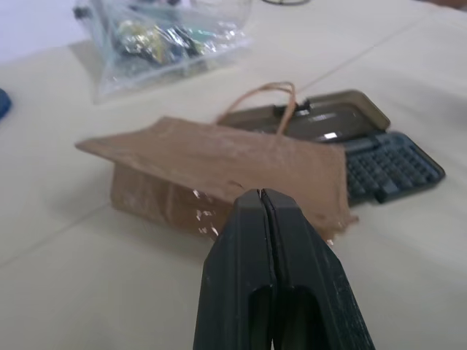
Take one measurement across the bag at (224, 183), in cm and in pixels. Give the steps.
True size ~ 20.4 cm
Endpoints: (132, 212), (341, 147)
Size in the image = sqrt((341 - 132)**2 + (212 - 147)**2) = 219 px
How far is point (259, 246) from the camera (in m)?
0.064
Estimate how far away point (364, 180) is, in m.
0.277
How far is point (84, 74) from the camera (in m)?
0.438
